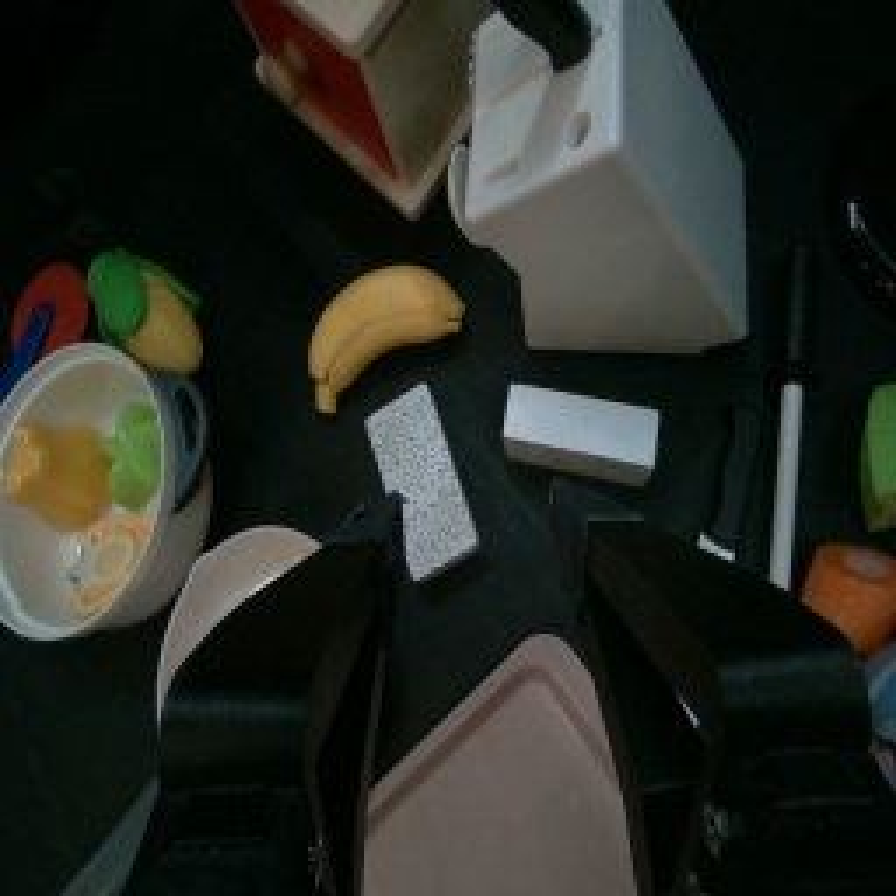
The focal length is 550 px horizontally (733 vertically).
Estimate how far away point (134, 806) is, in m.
0.306
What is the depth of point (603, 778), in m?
0.256
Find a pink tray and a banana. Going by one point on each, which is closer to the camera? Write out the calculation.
Pink tray: at (526, 789), depth ~ 26.3 cm
Banana: at (379, 327), depth ~ 30.2 cm
Compare the depths: 26.3 < 30.2
Answer: pink tray
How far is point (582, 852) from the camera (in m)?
0.251
